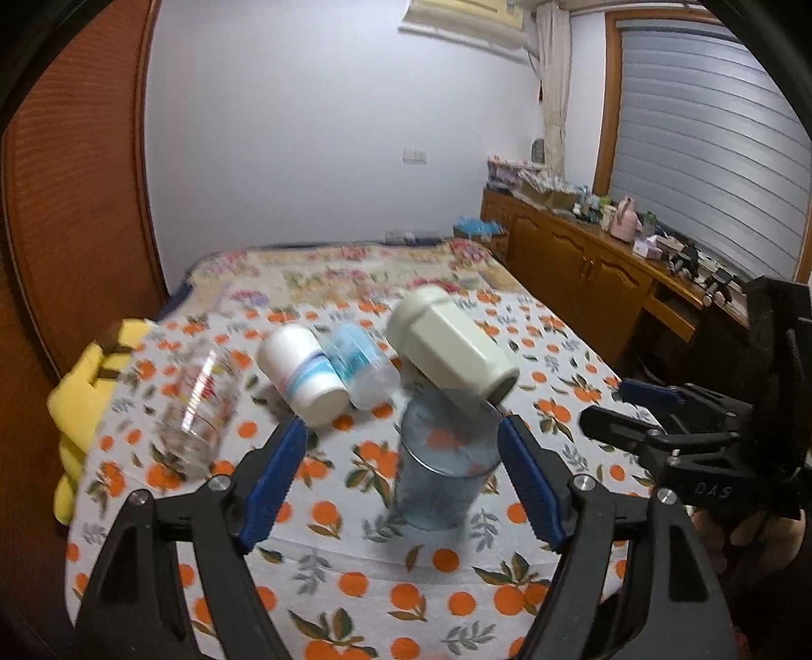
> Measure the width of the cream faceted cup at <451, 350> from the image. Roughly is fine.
That'd be about 7 cm.
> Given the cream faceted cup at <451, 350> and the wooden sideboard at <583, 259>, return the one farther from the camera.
The wooden sideboard is farther.
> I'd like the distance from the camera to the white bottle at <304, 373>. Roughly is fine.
27 cm or so.
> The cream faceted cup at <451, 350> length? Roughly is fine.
It comes to about 15 cm.
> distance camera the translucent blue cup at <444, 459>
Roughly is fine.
Estimated at 16 cm.
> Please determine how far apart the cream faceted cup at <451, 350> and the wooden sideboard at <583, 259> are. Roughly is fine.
Best guess: 151 cm.
